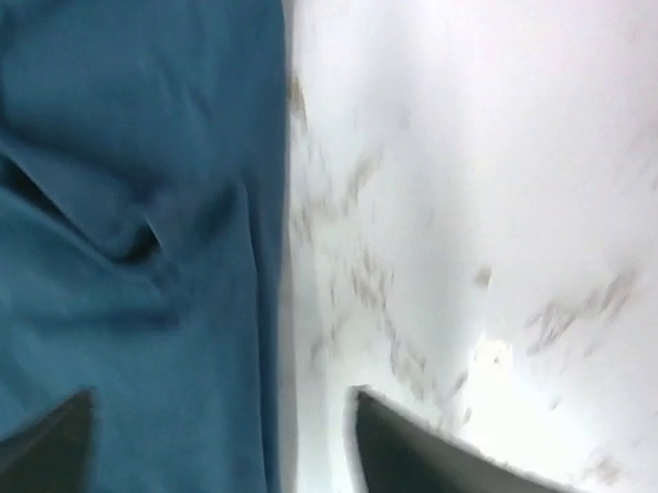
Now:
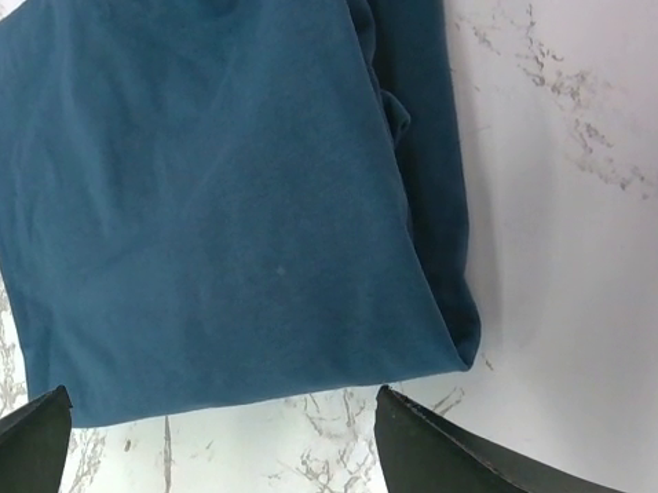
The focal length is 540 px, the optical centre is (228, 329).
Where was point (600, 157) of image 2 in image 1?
out of view
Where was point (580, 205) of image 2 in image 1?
out of view
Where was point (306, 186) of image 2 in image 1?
out of view
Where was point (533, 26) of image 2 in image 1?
out of view
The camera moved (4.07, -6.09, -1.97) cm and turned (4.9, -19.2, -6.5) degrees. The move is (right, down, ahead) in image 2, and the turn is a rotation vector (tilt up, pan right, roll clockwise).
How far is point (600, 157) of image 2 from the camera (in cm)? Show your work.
In image 1: out of view, so can't triangulate
Depth ≈ 16.5 cm
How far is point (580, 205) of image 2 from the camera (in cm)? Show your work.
In image 1: out of view, so can't triangulate
Depth ≈ 16.8 cm
